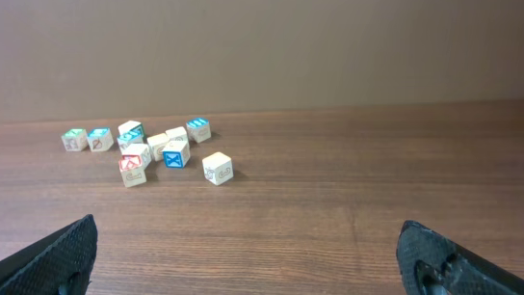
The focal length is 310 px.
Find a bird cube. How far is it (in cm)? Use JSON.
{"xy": [75, 136], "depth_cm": 53.9}
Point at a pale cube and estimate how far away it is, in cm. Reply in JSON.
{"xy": [99, 136], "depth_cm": 52.8}
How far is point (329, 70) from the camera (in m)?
0.586
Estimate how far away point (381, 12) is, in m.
0.530
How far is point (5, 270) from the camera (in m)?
0.063
